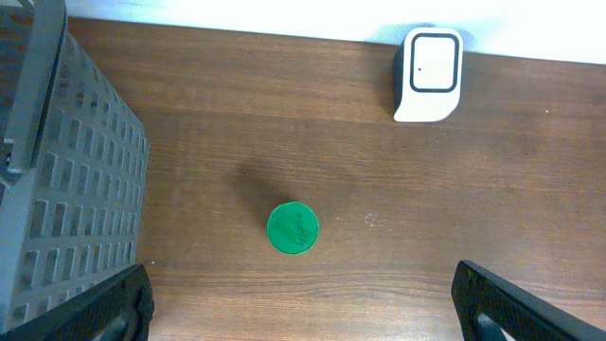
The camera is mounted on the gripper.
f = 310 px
open gripper how much for the green lid at pixel (294, 225)?
1. 127 mm
2. 64 mm
3. 507 mm
4. 254 mm
Answer:
2
Find the real distance, not the image one, between the basket at pixel (74, 146) and the green lid at pixel (294, 225).
1. 239 mm
2. 353 mm
Answer:
1
Report the depth value at the basket at pixel (74, 146).
1. 116 mm
2. 254 mm
Answer:
2
Let me know the depth of the green lid at pixel (294, 225).
1. 569 mm
2. 384 mm
Answer:
2
